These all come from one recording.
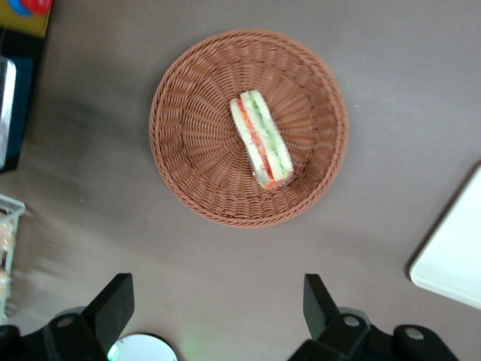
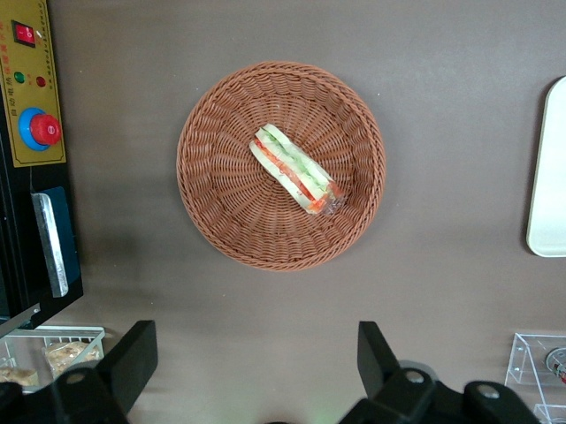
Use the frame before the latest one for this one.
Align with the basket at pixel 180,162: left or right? left
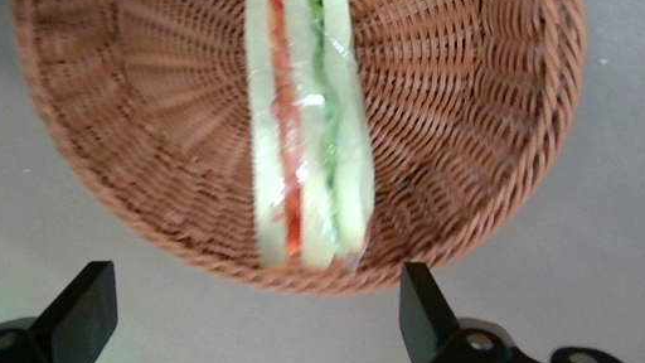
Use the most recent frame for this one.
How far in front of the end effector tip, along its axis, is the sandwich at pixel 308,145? around 52 mm
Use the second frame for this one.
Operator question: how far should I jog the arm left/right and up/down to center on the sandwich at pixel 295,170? 27 mm to the right and 64 mm up
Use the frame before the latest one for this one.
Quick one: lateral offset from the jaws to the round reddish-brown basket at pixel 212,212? 98 mm to the left
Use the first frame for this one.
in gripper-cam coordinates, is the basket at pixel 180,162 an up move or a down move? up
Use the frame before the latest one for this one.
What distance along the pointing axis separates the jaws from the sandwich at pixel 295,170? around 282 mm
